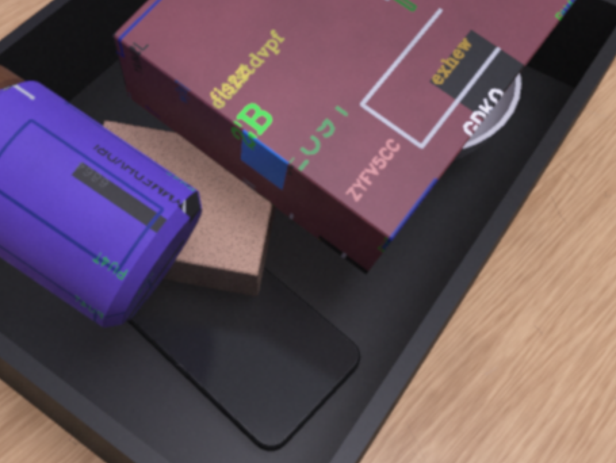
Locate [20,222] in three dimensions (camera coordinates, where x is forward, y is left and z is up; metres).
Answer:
(0.295, 0.121, 0.004)

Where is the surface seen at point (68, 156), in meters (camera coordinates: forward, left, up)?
(0.299, 0.102, 0.032)

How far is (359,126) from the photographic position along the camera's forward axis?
0.34 m

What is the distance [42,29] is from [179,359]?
21.8 cm

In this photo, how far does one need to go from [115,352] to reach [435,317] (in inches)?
6.93

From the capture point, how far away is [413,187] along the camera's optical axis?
1.090 ft

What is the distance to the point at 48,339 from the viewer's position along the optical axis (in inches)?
15.38

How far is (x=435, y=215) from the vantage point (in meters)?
0.46

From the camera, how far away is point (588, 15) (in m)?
0.48

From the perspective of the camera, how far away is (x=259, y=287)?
1.326ft

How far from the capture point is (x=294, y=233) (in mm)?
441

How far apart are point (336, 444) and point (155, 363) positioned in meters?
0.11

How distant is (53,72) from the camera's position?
45.5cm

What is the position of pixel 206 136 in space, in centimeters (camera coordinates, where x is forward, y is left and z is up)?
(36.7, 5.2, 4.9)

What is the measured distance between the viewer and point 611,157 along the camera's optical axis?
0.50 metres
